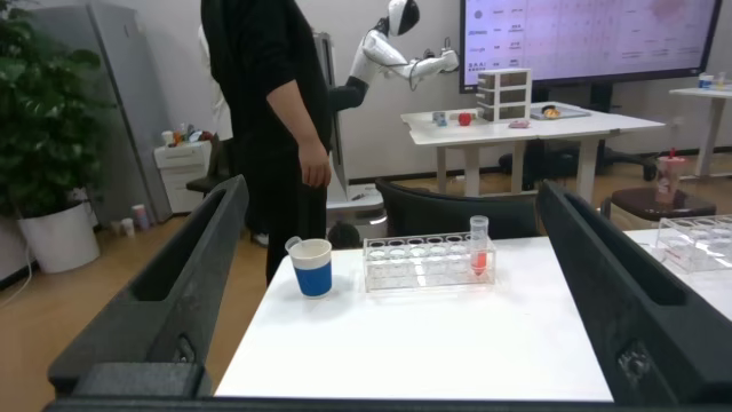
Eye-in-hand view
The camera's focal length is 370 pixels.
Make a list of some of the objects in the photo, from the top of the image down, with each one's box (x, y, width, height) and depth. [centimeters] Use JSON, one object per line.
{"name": "large display screen", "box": [461, 0, 258, 93], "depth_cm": 280.7}
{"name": "potted green plant", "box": [0, 0, 104, 272], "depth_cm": 220.6}
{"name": "gray refrigerator", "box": [33, 1, 139, 223], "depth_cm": 290.5}
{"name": "white drawer organizer", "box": [476, 69, 57, 53], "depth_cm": 210.0}
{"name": "black chair", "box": [186, 136, 50, 61], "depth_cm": 270.5}
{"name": "black chair", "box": [499, 141, 159, 50], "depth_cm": 317.2}
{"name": "white cabinet", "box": [154, 142, 58, 71], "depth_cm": 309.1}
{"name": "black chair", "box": [376, 180, 164, 60], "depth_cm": 97.3}
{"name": "brown round stool", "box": [608, 188, 109, 43], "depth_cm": 150.4}
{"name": "clear test tube rack", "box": [657, 215, 75, 59], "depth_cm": 68.1}
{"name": "clear plastic test tube", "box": [470, 216, 20, 60], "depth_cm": 63.5}
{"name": "clear test tube rack", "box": [364, 233, 132, 59], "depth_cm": 68.0}
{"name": "blue and white paper cup", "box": [286, 237, 47, 61], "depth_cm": 63.7}

